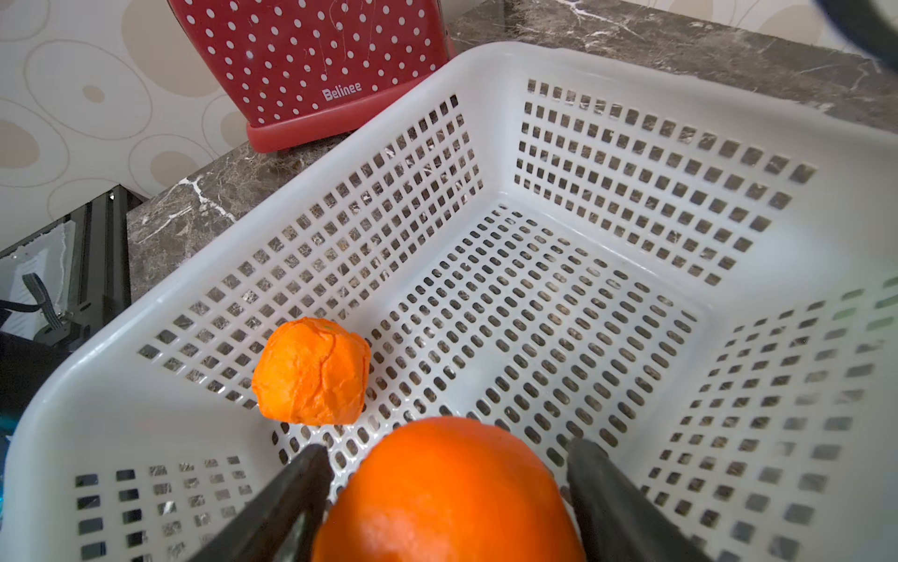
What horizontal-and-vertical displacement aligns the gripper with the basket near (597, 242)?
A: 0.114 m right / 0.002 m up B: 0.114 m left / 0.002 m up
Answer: A: 0.114 m right / 0.002 m up
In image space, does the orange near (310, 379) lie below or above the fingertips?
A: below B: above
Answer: B: above
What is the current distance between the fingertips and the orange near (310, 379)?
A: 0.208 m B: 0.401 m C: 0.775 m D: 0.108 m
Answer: D: 0.108 m
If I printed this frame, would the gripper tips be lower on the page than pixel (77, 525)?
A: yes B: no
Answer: B: no
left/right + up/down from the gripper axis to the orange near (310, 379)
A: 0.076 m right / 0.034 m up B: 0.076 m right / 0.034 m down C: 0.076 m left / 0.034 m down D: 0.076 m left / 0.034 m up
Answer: C: 0.076 m left / 0.034 m down
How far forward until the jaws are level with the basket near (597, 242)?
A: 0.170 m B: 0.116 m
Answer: A: 0.170 m
